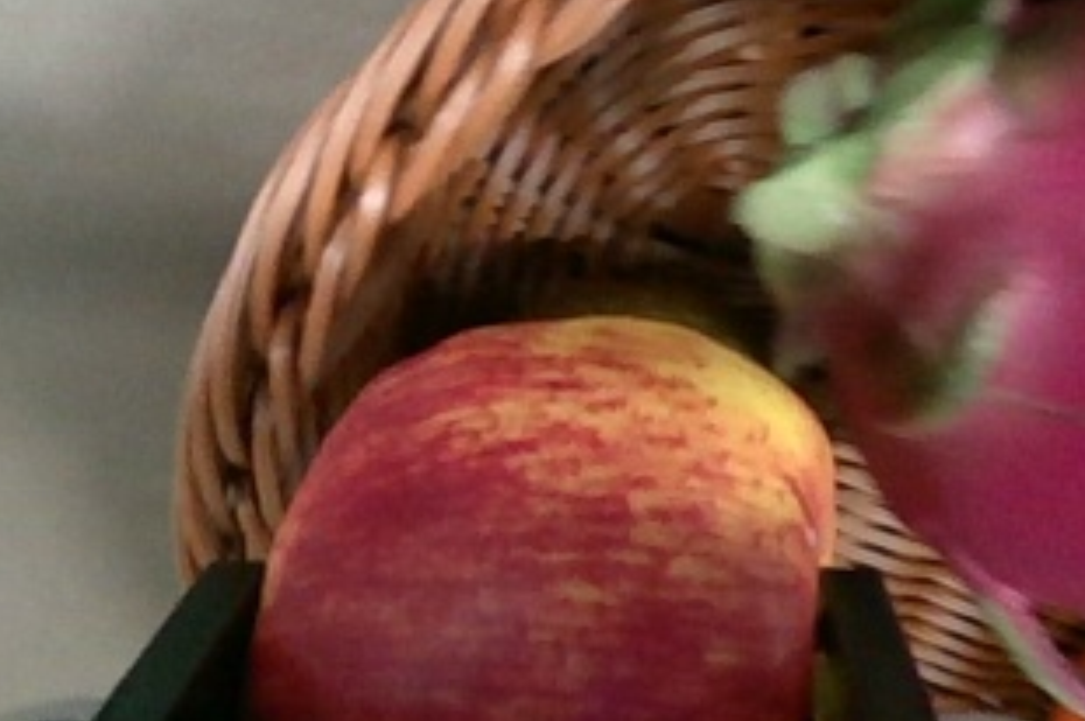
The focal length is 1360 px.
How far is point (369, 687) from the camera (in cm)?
12.6
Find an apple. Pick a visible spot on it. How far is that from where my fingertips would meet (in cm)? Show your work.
Where the fingertips would meet: pixel (542, 682), depth ≈ 16.4 cm
Apple: pixel (526, 712), depth ≈ 12.3 cm
Ahead = object depth - fingertip depth = 12.3 - 16.4 = -4.1 cm
Right of the fingertips ≈ 0.1 cm
Down from the fingertips ≈ -1.3 cm
Total distance = √(ahead² + right² + down²) = √((-4.1)² + 0.1² + (-1.3)²) = 4.3 cm
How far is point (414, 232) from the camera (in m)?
0.190
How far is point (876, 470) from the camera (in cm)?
20.4
